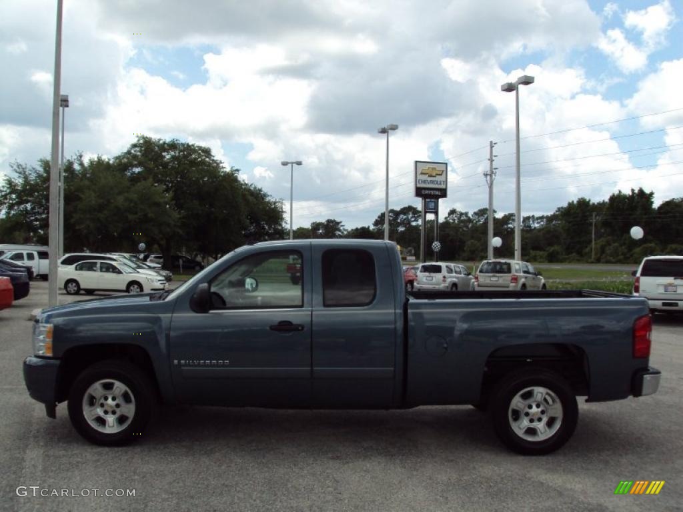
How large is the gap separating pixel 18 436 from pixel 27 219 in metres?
37.8

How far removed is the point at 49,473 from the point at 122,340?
115cm

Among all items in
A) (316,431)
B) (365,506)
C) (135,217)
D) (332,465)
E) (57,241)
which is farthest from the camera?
(135,217)

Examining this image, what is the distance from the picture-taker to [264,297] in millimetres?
5262

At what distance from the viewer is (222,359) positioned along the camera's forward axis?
5094 millimetres

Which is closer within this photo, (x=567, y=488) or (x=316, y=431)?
(x=567, y=488)

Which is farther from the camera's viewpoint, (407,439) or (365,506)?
(407,439)

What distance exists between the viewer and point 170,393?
5.20 m

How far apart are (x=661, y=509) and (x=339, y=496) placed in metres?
2.23

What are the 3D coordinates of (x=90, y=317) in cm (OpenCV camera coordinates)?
(-218, 53, 523)

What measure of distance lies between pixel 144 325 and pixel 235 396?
989mm

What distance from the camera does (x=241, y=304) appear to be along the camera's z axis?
5262mm

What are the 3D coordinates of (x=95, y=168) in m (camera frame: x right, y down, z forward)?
(-16.47, -5.86, 40.22)

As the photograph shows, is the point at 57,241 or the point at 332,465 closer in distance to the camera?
the point at 332,465

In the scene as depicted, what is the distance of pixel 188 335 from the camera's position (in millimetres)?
5113

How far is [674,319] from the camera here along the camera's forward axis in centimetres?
1750

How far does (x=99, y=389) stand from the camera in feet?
17.2

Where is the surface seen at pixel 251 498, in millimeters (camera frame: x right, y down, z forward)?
(-633, 1699, 4219)

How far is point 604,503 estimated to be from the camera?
4.25 m

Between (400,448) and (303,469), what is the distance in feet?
3.26

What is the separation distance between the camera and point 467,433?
5820 mm

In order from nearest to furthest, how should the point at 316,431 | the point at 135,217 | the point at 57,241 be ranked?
the point at 316,431, the point at 57,241, the point at 135,217

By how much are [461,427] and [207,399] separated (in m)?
2.56
